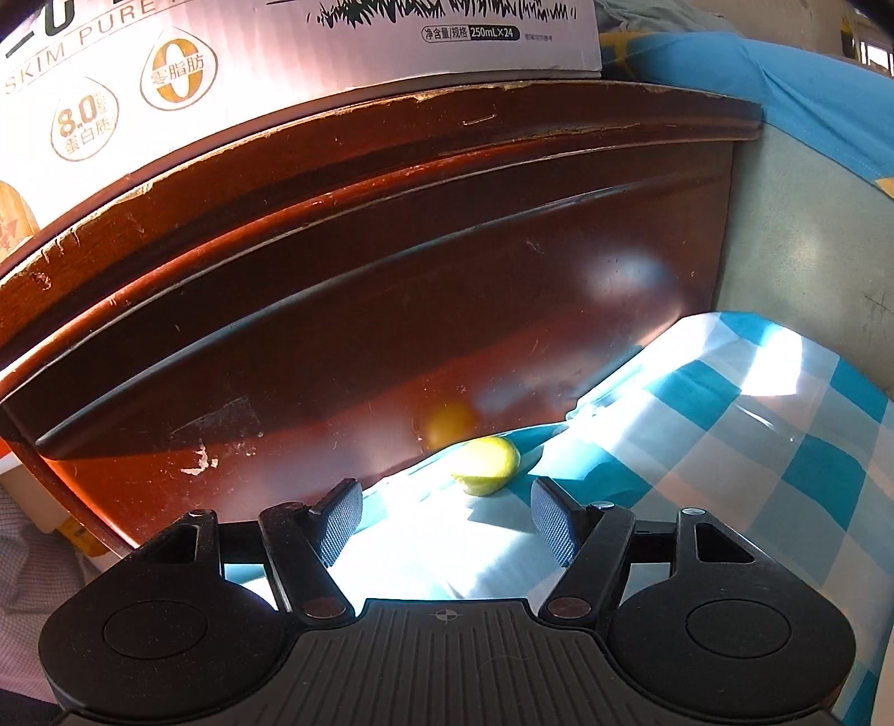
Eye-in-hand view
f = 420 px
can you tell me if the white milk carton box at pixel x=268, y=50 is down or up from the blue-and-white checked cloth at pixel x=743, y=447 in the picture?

up

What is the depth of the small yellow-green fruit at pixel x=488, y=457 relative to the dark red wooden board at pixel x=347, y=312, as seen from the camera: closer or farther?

farther

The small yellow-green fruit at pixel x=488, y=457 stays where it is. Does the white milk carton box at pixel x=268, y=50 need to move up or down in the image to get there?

down

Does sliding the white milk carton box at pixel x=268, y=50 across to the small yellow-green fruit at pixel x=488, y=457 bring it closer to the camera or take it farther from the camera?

farther

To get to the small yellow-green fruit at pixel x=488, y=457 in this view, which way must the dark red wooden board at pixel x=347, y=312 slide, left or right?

right

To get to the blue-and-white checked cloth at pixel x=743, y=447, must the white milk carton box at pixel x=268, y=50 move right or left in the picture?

right

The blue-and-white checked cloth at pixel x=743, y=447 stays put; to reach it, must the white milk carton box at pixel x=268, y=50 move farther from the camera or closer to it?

farther

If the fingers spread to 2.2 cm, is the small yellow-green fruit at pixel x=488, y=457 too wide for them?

Yes.

